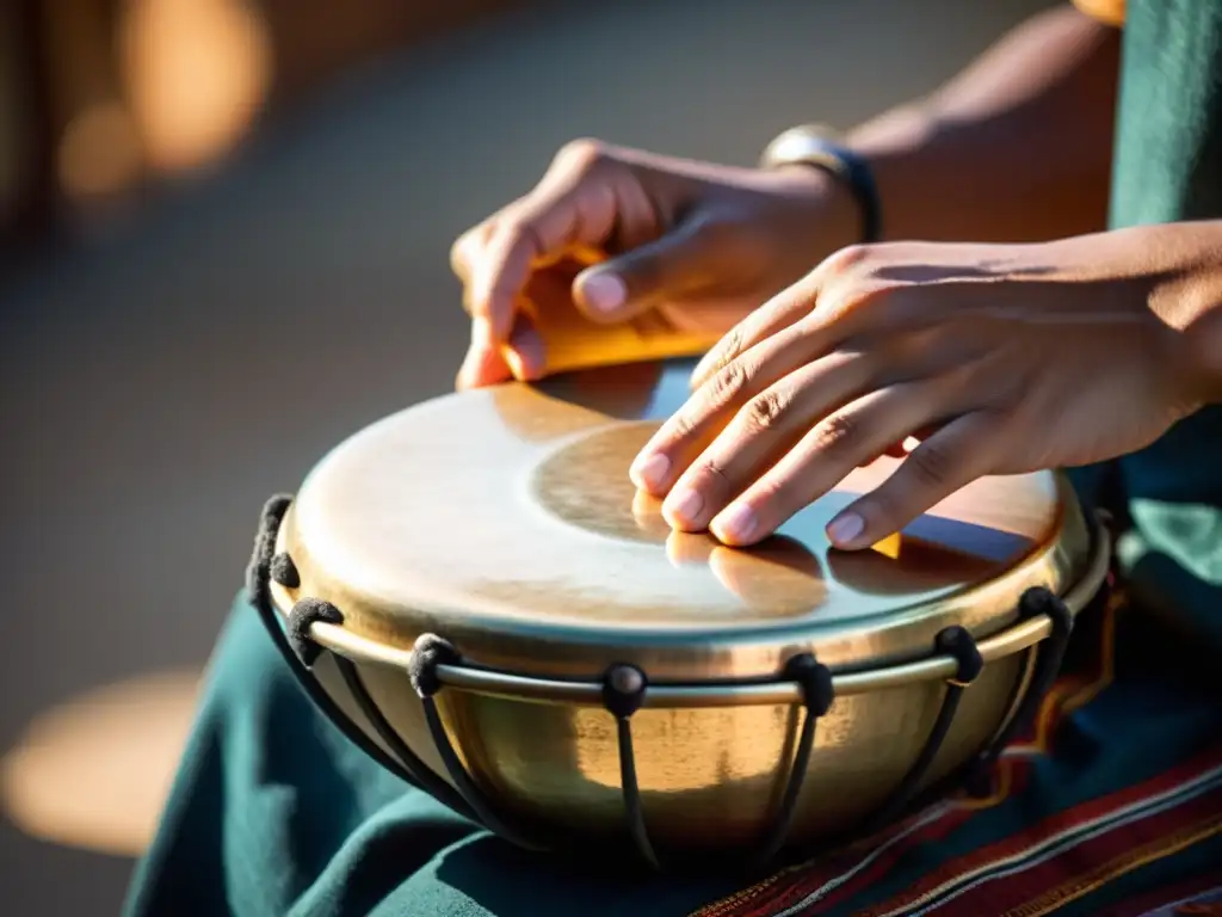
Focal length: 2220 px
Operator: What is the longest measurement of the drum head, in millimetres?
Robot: ~242 millimetres
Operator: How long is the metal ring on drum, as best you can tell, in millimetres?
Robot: ~248 millimetres
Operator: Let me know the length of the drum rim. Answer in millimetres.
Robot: ~239 millimetres
